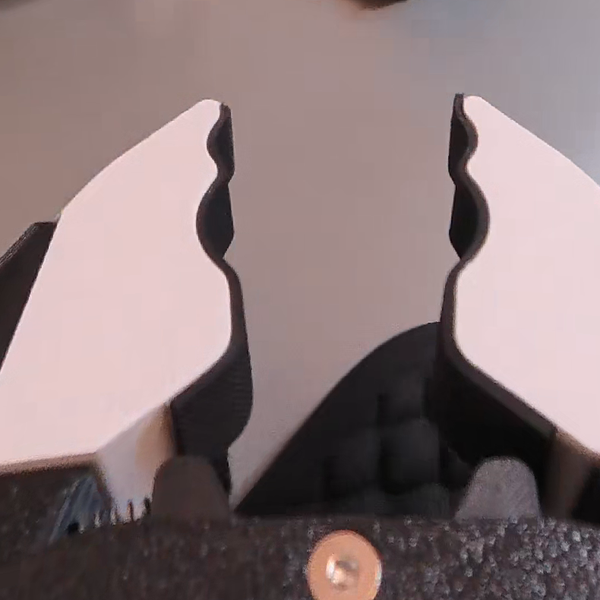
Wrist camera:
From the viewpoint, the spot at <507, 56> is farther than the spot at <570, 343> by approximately 197 mm.
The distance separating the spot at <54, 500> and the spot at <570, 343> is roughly 58 mm.
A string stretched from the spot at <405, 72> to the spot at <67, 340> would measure 234 mm.
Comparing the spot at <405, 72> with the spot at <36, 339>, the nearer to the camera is the spot at <36, 339>.
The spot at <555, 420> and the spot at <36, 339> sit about 60 mm from each other.
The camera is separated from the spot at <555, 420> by 68 mm.
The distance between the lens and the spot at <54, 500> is 67 mm.
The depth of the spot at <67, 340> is 80 mm.
